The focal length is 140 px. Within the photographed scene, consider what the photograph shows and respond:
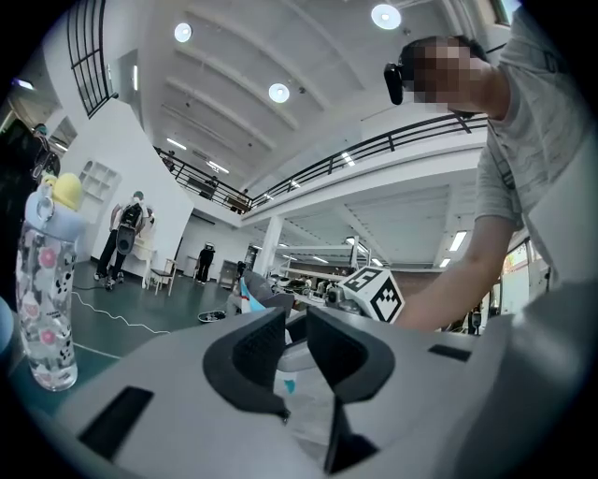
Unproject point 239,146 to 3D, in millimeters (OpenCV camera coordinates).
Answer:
(-2700, -4213, 5552)

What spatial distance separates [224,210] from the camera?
4522 mm

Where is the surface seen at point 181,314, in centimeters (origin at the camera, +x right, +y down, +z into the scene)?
(-179.6, 118.1, 164.7)

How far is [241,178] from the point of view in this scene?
7750mm

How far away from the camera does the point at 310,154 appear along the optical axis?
5.078m

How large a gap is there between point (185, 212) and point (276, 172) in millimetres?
4641

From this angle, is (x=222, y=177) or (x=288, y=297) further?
(x=222, y=177)

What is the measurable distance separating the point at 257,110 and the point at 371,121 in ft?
13.243

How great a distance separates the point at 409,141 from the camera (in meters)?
1.665

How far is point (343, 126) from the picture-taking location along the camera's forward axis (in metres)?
3.189

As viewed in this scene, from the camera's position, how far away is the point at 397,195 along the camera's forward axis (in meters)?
2.031

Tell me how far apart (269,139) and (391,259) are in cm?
719.2

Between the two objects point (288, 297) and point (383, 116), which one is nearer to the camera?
point (288, 297)

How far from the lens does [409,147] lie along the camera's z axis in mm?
1379

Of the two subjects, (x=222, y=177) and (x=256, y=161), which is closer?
(x=256, y=161)

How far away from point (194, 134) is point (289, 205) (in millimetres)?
6418

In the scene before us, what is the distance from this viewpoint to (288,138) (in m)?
4.958

